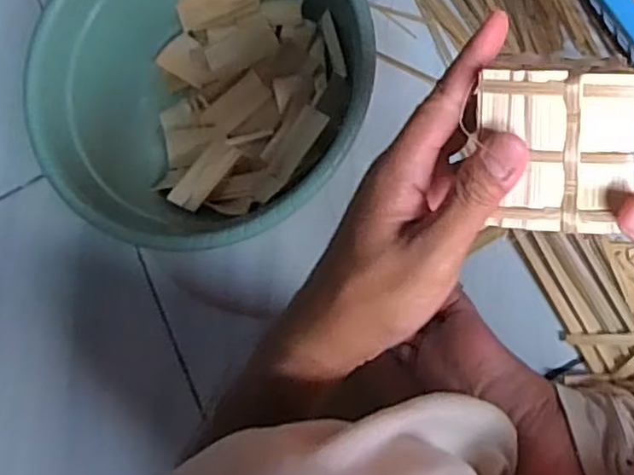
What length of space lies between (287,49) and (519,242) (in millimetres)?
289

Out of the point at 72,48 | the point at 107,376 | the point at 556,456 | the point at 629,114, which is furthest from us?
the point at 107,376

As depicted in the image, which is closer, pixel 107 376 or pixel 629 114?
pixel 629 114

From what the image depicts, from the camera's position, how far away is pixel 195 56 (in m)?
0.679

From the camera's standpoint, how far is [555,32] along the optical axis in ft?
1.889

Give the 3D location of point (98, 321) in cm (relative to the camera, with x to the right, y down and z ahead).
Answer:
(-20.2, 7.6, 72.1)

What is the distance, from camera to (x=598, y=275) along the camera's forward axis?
561 millimetres

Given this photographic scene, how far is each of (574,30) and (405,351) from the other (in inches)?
13.30

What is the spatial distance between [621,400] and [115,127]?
1.724 ft

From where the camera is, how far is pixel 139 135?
0.700 metres

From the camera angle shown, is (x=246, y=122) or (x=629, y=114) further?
(x=246, y=122)

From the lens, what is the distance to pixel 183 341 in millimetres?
684

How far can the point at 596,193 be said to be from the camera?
27.0cm

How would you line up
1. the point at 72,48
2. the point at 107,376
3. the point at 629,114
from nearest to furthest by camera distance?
the point at 629,114, the point at 72,48, the point at 107,376

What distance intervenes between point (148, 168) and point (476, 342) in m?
0.371

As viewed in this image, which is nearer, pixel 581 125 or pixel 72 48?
pixel 581 125

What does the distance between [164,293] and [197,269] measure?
39mm

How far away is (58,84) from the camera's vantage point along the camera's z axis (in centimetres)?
63.9

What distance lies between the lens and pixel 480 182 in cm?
27.2

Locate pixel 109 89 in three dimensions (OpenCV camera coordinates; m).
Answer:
(-0.190, -0.145, 0.668)

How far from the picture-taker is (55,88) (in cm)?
63.9

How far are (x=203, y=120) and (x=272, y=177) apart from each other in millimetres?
105

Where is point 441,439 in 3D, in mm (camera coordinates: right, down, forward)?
(77, 119, 408)
